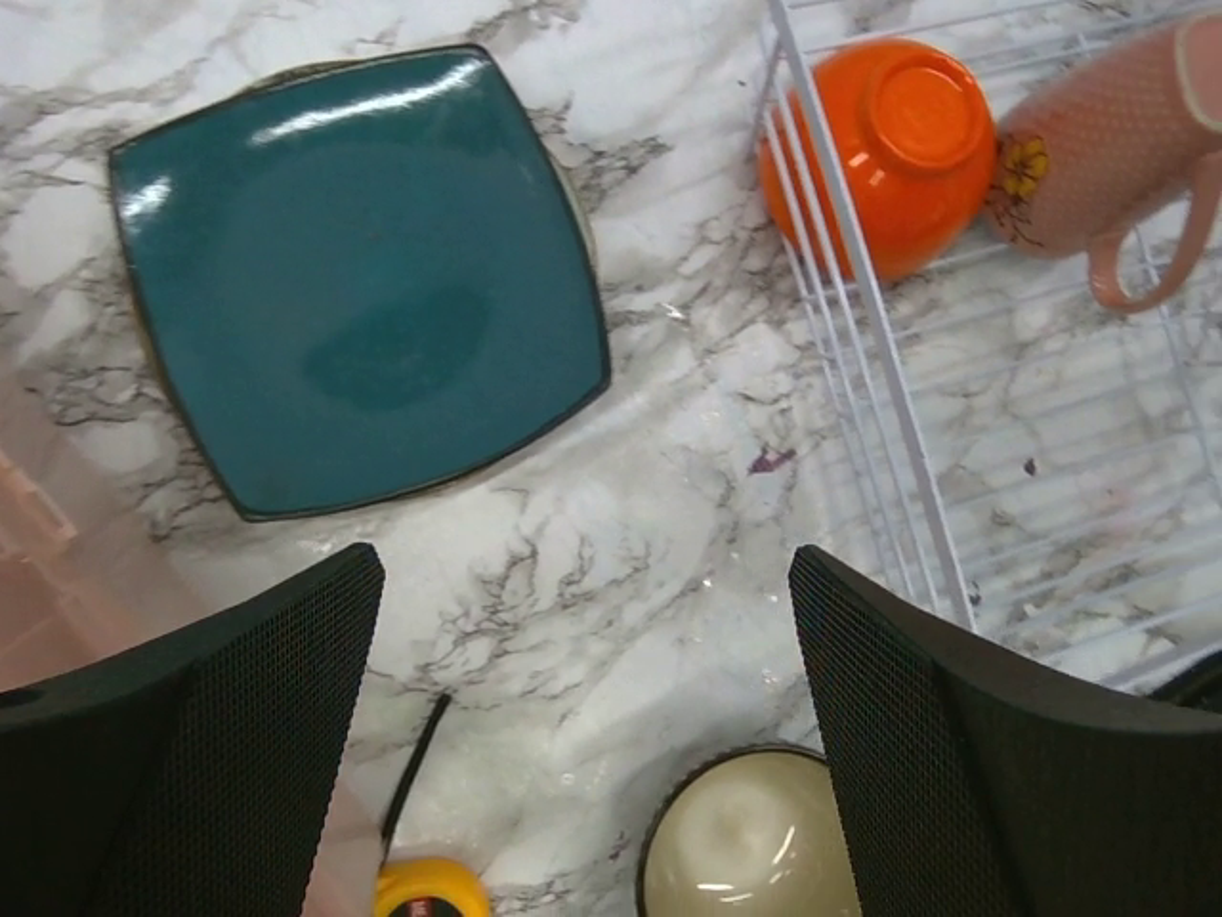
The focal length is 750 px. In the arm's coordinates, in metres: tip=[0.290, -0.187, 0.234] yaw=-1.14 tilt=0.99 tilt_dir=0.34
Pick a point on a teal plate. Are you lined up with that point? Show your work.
Teal plate: pixel (363, 277)
Going straight down, the gripper lands at: (544, 556)
Error right in the picture ≈ -0.081 m
Error up in the picture ≈ 0.121 m
Picture right, in the arm's axes = (cos(yaw), sin(yaw)) = (cos(-1.14), sin(-1.14)) = (0.418, -0.909)
Picture up, in the arm's axes = (-sin(yaw), cos(yaw)) = (0.909, 0.418)
Move = error right · picture right + error up · picture up = -0.081 · (0.418, -0.909) + 0.121 · (0.909, 0.418) = (0.076, 0.124) m
Target = tip + move = (0.290, -0.187) + (0.076, 0.124) = (0.366, -0.063) m
Length of the move = √(0.076² + 0.124²) = 0.145 m
Lined up (within 0.02 m)? 0.145 ≥ 0.02, so no
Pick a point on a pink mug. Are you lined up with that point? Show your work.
Pink mug: pixel (1127, 144)
Going straight down, the gripper lands at: (544, 556)
Error right in the picture ≈ 0.229 m
Error up in the picture ≈ 0.165 m
Picture right, in the arm's axes = (cos(yaw), sin(yaw)) = (cos(-1.14), sin(-1.14)) = (0.418, -0.909)
Picture up, in the arm's axes = (-sin(yaw), cos(yaw)) = (0.909, 0.418)
Move = error right · picture right + error up · picture up = 0.229 · (0.418, -0.909) + 0.165 · (0.909, 0.418) = (0.246, -0.139) m
Target = tip + move = (0.290, -0.187) + (0.246, -0.139) = (0.536, -0.326) m
Length of the move = √(0.246² + (-0.139)²) = 0.283 m
Lined up (within 0.02 m)? 0.283 ≥ 0.02, so no
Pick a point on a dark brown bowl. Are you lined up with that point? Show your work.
Dark brown bowl: pixel (747, 853)
Going straight down, the gripper lands at: (544, 556)
Error right in the picture ≈ 0.101 m
Error up in the picture ≈ -0.146 m
Picture right, in the arm's axes = (cos(yaw), sin(yaw)) = (cos(-1.14), sin(-1.14)) = (0.418, -0.909)
Picture up, in the arm's axes = (-sin(yaw), cos(yaw)) = (0.909, 0.418)
Move = error right · picture right + error up · picture up = 0.101 · (0.418, -0.909) + (-0.146) · (0.909, 0.418) = (-0.090, -0.153) m
Target = tip + move = (0.290, -0.187) + (-0.090, -0.153) = (0.200, -0.340) m
Length of the move = √((-0.090)² + (-0.153)²) = 0.178 m
Lined up (within 0.02 m)? 0.178 ≥ 0.02, so no
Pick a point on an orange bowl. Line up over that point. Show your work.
Orange bowl: pixel (879, 155)
Going straight down, the gripper lands at: (544, 556)
Error right in the picture ≈ 0.136 m
Error up in the picture ≈ 0.166 m
Picture right, in the arm's axes = (cos(yaw), sin(yaw)) = (cos(-1.14), sin(-1.14)) = (0.418, -0.909)
Picture up, in the arm's axes = (-sin(yaw), cos(yaw)) = (0.909, 0.418)
Move = error right · picture right + error up · picture up = 0.136 · (0.418, -0.909) + 0.166 · (0.909, 0.418) = (0.208, -0.054) m
Target = tip + move = (0.290, -0.187) + (0.208, -0.054) = (0.498, -0.241) m
Length of the move = √(0.208² + (-0.054)²) = 0.215 m
Lined up before the move (within 0.02 m)? 0.215 ≥ 0.02, so no
